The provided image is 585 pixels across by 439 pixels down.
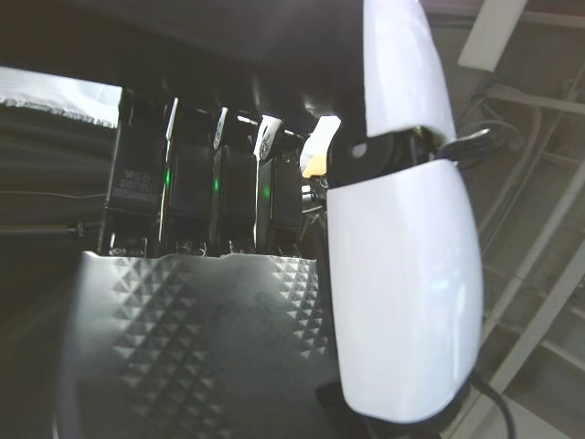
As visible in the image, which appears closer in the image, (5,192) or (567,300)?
(5,192)

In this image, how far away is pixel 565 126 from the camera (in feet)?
5.744

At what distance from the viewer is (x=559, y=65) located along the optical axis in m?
1.593

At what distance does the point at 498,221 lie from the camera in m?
2.180

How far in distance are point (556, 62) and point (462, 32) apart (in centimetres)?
53.8

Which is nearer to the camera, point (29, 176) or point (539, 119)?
point (29, 176)

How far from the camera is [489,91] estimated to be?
6.001 feet

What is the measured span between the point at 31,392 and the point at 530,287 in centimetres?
264.0

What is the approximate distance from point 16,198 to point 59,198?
2.31 inches

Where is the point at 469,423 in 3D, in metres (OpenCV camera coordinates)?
(1.323, 1.444, 2.354)

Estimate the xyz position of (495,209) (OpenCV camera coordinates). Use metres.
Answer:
(1.381, -0.223, 2.146)

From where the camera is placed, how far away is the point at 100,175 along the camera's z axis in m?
0.590

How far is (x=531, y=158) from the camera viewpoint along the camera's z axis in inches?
74.15

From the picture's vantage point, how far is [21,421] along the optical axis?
1.096 feet

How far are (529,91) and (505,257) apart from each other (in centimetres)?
111.4

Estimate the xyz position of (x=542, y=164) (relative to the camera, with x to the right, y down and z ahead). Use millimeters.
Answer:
(1543, -494, 1909)

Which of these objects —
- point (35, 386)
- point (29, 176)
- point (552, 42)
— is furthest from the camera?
point (552, 42)

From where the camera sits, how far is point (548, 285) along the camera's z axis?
6.812 feet

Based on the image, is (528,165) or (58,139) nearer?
(58,139)

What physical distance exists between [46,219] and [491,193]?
7.935ft

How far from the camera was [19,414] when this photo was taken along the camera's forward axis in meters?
0.336

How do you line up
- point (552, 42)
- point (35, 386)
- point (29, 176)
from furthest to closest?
point (552, 42)
point (29, 176)
point (35, 386)

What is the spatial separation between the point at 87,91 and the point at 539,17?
2168 mm
